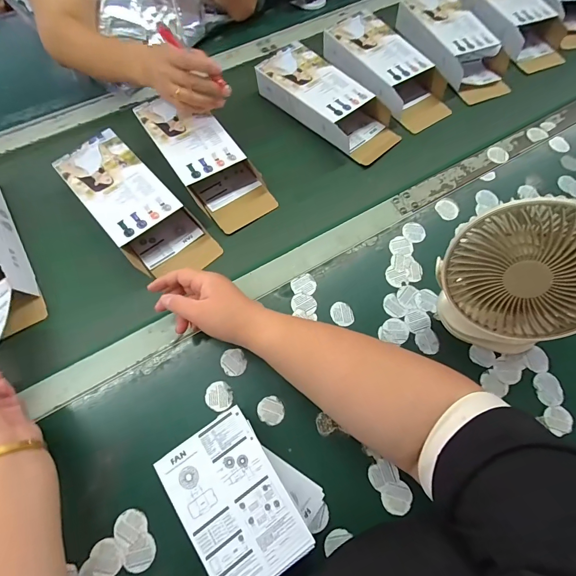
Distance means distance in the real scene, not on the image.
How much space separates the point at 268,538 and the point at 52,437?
0.858 ft

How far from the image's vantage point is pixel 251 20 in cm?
66.0

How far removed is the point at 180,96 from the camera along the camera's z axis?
44.3 centimetres

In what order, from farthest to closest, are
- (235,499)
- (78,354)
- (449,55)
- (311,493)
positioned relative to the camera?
(449,55) → (78,354) → (311,493) → (235,499)

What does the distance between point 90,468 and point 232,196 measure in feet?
1.271

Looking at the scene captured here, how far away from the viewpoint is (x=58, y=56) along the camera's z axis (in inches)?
20.16

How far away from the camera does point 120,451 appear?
1.273 feet

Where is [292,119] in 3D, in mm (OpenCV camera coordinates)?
(9, -289, 573)

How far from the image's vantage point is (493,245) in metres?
0.374

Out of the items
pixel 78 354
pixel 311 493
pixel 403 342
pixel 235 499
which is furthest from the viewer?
pixel 78 354

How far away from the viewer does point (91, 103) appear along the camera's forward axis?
1.909 ft

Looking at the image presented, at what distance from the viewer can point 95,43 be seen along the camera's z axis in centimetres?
47.9

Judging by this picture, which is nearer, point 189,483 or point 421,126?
point 189,483

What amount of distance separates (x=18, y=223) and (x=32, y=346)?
0.187 m

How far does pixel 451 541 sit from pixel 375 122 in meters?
0.557

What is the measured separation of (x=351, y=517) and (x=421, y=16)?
2.495 feet

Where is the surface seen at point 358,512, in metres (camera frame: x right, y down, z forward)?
(0.076, 0.241, 0.362)

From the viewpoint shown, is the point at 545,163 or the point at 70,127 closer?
the point at 545,163

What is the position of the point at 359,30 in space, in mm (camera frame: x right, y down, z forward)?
(122, -437, 558)

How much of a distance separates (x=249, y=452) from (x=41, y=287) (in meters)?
0.364

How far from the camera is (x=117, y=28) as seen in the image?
0.568 meters

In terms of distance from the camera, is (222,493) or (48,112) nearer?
(222,493)

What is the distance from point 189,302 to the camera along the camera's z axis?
0.372 meters
